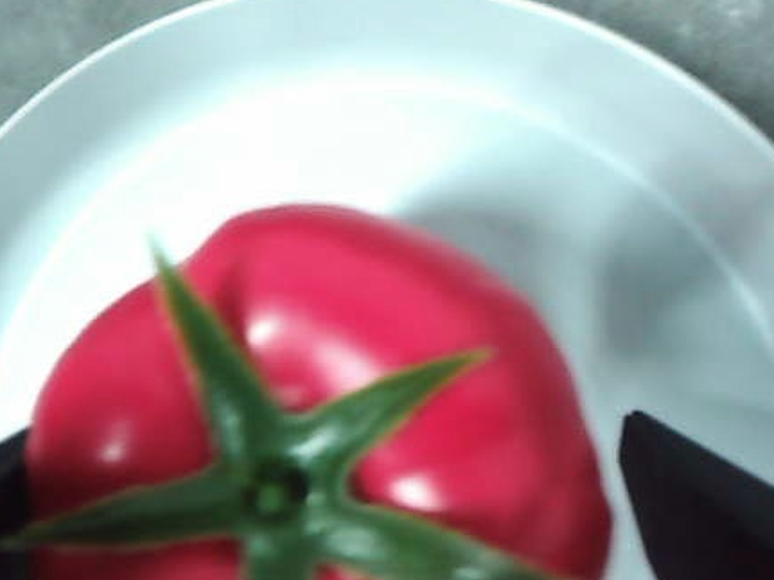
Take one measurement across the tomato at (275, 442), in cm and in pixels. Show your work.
Physical size: about 6.6 cm
Edges: (29, 442), (589, 442)
Size in pixels = 589 - 29 = 560 px
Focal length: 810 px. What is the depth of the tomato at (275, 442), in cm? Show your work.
Distance from the camera = focal length * physical size / size in pixels = 810 * 6.6 / 560 = 9.5 cm
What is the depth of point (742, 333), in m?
0.135
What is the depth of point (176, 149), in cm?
16.2
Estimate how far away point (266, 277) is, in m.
0.092
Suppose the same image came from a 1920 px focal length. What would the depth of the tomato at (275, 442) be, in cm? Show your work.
Distance from the camera = focal length * physical size / size in pixels = 1920 * 6.6 / 560 = 22.6 cm
